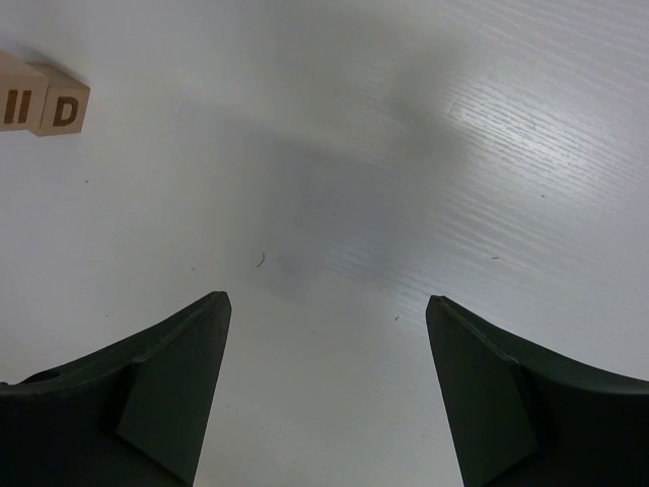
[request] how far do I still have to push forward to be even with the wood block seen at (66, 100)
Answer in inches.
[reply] 5.1 inches.
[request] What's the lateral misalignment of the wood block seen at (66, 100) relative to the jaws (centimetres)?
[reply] 14.7 centimetres to the left.
